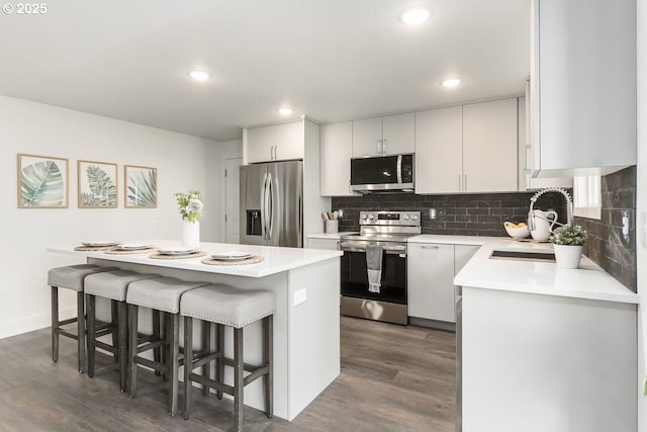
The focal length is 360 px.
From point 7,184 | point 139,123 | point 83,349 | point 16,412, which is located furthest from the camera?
point 139,123

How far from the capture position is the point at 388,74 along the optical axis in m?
2.78

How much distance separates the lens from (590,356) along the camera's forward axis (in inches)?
53.1

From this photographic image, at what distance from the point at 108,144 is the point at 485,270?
4.13 meters

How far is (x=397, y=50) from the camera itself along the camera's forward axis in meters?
2.35

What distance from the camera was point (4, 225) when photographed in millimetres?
3303

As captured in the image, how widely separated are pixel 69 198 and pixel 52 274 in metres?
1.36

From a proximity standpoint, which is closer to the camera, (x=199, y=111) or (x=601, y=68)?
(x=601, y=68)

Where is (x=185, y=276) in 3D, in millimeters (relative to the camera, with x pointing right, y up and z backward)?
(-953, -419, -2484)

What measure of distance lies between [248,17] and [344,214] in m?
2.94

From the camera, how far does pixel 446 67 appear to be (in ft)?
8.71

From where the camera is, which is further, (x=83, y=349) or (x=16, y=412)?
(x=83, y=349)

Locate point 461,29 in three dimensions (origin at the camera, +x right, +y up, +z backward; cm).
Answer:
(80, 108, -210)

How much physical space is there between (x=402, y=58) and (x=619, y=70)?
1.40 meters

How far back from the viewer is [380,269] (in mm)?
3688

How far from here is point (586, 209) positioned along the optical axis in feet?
7.00

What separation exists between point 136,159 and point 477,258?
3.98 metres

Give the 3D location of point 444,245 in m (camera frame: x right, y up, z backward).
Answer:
(1.15, -0.28, -3.42)

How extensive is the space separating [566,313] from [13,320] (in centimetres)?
437

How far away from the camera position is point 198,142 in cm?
518

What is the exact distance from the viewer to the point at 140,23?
2014mm

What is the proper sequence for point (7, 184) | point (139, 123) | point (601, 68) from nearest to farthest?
point (601, 68), point (7, 184), point (139, 123)

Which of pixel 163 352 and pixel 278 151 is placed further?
pixel 278 151
